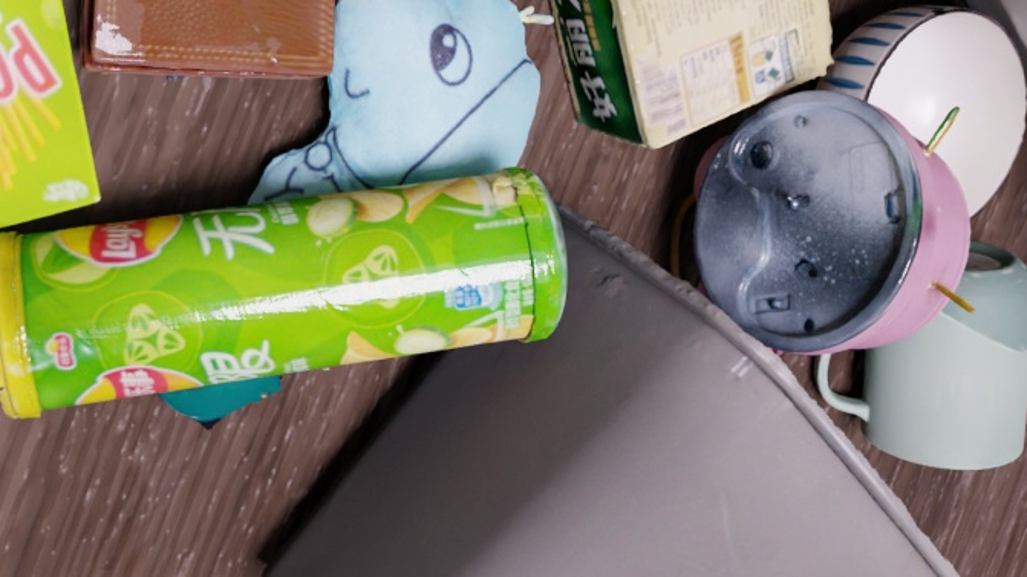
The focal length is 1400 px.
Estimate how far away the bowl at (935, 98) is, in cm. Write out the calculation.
Endpoints: (839, 43), (1004, 182)
Physical size ≈ 11.0 cm
Size in pixels = sqrt((1004 - 839)^2 + (182 - 43)^2) = 216 px
Depth = focal length * physical size / size in pixels = 1400 * 11.0 / 216 = 71.3 cm
